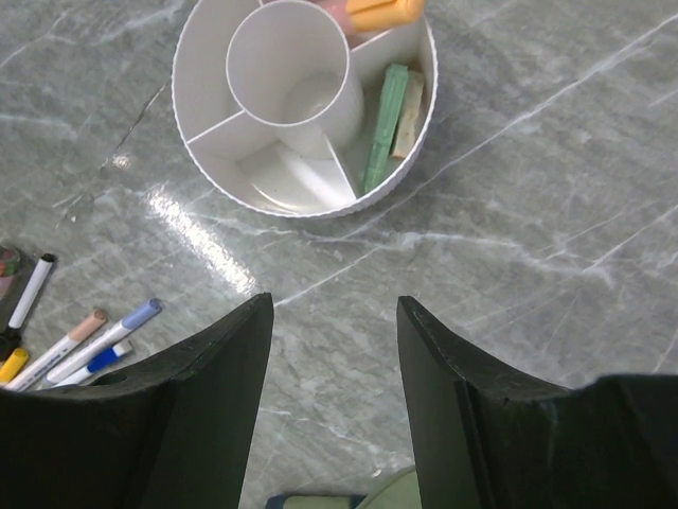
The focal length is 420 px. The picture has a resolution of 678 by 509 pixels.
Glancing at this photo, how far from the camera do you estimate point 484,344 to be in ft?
1.027

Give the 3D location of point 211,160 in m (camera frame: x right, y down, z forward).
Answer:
(-0.083, -0.056, 0.255)

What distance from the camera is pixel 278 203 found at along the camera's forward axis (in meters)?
0.304

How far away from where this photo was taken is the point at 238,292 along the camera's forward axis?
13.27 inches

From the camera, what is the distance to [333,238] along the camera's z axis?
0.324m

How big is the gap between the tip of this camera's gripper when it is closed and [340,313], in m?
0.180

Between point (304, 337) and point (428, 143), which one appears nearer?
point (428, 143)

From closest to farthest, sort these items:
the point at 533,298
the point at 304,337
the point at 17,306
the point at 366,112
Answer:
the point at 366,112
the point at 533,298
the point at 304,337
the point at 17,306

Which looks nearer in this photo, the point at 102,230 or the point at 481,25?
the point at 481,25

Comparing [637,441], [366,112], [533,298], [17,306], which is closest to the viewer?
[637,441]

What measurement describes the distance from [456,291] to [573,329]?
0.089 metres

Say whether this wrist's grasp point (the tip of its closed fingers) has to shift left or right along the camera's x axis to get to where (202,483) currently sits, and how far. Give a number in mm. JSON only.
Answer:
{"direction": "left", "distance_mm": 24}

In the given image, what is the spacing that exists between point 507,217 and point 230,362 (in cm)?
25.8

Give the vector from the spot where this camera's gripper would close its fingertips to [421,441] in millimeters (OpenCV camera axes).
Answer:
(23, 27, -49)

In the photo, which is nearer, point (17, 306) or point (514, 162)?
point (514, 162)

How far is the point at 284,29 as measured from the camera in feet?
0.723

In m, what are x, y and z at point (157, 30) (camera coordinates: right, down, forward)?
(-0.154, -0.181, 0.336)

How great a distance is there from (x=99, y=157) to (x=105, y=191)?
2.9cm

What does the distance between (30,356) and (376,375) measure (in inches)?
12.12

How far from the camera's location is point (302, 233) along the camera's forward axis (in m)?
0.328

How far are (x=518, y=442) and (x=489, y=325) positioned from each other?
278 millimetres

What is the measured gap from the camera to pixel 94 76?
0.345 metres

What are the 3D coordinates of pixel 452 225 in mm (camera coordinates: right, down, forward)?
(79, -20, 312)

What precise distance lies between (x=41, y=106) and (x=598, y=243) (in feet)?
1.515

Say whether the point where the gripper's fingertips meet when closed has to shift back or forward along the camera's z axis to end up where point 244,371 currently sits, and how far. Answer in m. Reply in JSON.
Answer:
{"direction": "back", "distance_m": 0.036}

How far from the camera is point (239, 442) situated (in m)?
0.109

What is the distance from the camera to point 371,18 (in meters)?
0.217
